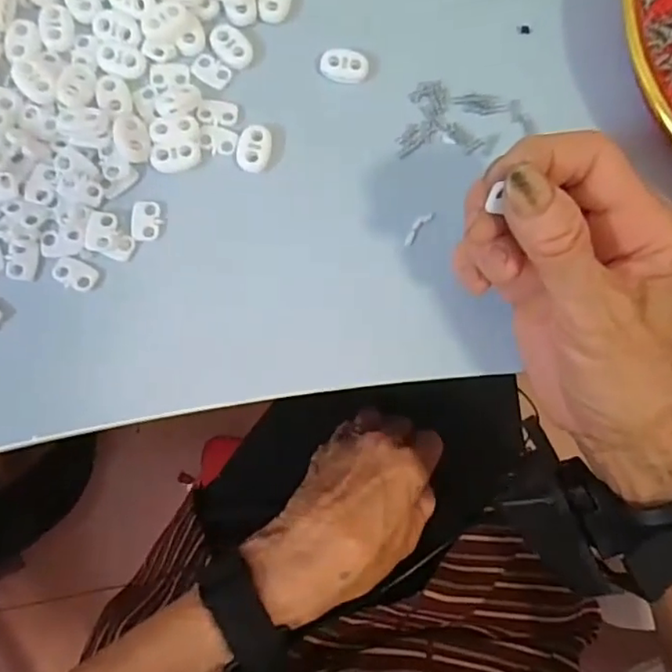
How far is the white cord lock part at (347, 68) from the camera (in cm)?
27.6
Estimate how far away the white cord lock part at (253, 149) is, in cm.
26.7
